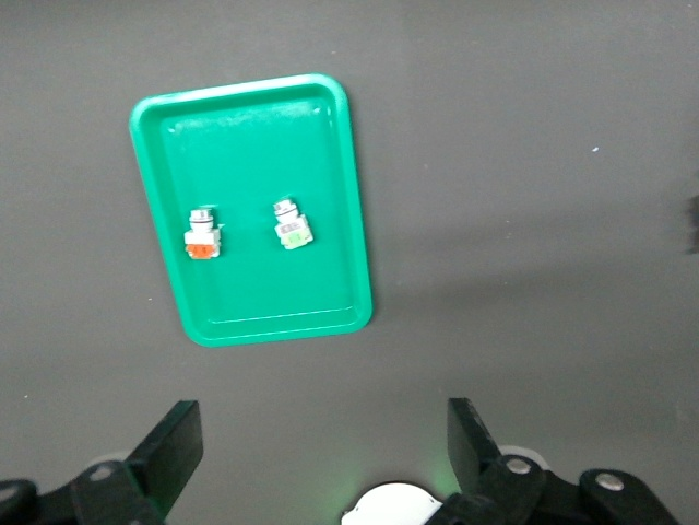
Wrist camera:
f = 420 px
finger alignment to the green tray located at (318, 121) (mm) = left 33 / up 209
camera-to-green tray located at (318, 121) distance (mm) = 523
